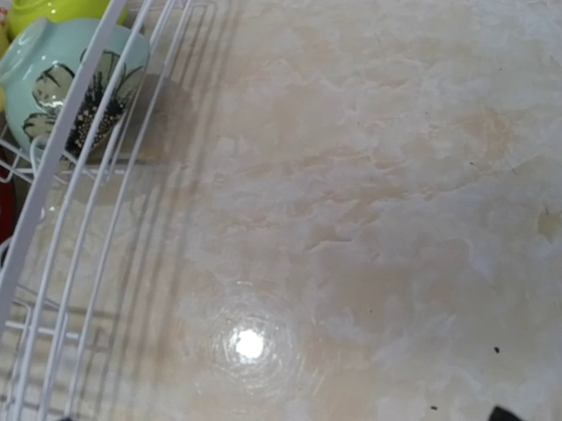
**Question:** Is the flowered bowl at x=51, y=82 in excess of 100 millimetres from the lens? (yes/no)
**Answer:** yes

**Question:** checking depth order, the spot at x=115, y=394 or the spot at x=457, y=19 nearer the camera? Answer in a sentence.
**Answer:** Looking at the spot at x=115, y=394 and the spot at x=457, y=19, the camera sits closer to the spot at x=115, y=394.

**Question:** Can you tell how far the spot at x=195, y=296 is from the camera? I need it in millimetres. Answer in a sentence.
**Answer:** The spot at x=195, y=296 has a depth from the camera of 267 millimetres.

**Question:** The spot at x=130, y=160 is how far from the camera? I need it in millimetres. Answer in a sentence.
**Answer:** The distance from the camera to the spot at x=130, y=160 is 300 millimetres.

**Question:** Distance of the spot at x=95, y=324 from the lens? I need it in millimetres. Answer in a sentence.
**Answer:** From where the picture was taken, the spot at x=95, y=324 is about 269 millimetres away.

